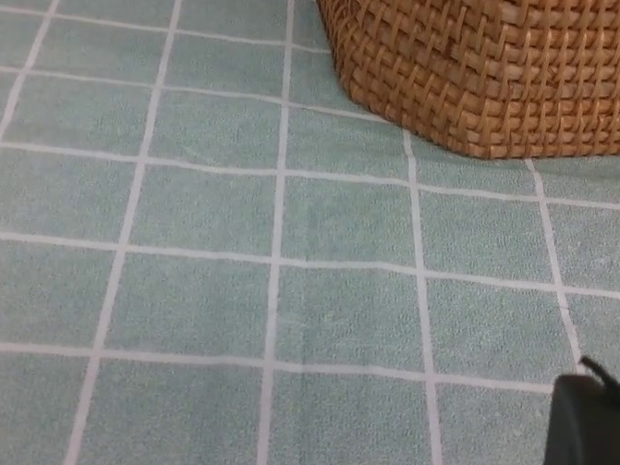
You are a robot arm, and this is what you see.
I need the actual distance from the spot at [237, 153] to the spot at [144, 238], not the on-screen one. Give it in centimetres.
Close to 5.2 cm.

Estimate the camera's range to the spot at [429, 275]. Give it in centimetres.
Close to 26.8 cm.

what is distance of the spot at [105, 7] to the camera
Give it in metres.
About 0.346 m from the camera.

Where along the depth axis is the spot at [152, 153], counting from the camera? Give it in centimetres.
I'd estimate 29.0 cm.

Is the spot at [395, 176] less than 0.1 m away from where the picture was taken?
No

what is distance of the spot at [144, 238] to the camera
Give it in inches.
10.3 in or so.

